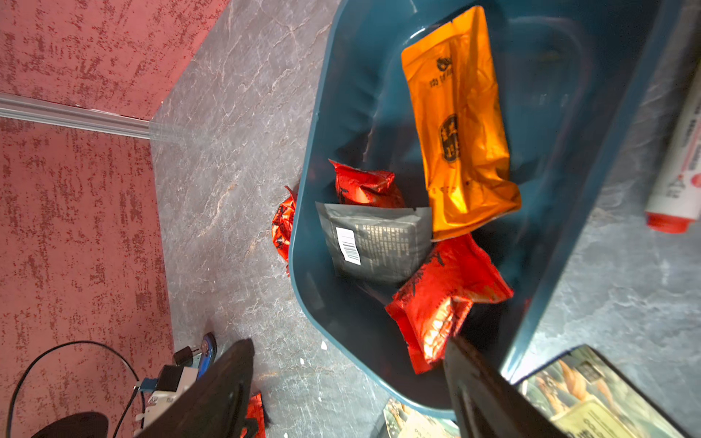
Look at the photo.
Turn the image upside down: which of the orange packet located at (449, 66) or the barcode located at (347, 236) would now appear higher?
=> the barcode
Zoomed in at the top of this image and scrolling down, which of the barcode located at (347, 236) or the orange packet located at (449, 66) comes into view first?
=> the orange packet
